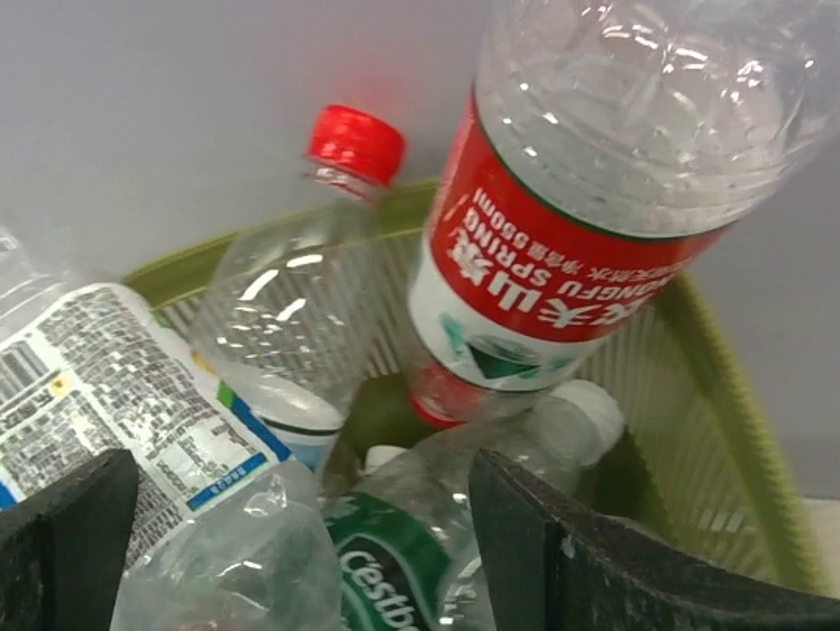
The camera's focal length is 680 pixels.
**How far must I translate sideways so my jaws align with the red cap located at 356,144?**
Right 1.6 centimetres.

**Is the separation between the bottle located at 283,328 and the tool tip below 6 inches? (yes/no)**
Yes.

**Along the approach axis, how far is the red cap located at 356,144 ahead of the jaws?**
10.6 centimetres.

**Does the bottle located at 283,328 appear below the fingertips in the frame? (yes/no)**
No.

